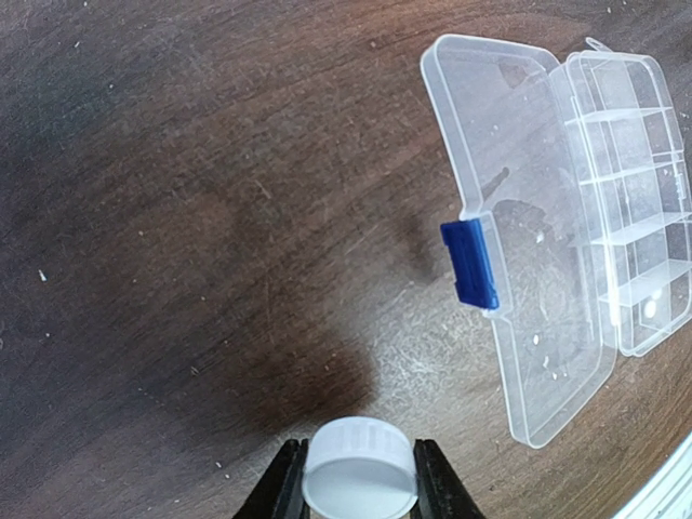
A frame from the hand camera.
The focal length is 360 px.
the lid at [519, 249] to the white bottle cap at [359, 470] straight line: 3.7 in
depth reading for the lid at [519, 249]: 4.9 in
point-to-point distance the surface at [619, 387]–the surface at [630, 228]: 3.1 in
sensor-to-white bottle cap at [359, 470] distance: 2.9 in
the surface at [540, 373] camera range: 5.1 in
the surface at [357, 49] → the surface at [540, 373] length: 5.5 in
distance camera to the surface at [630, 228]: 5.0 in
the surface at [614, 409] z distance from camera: 5.6 in
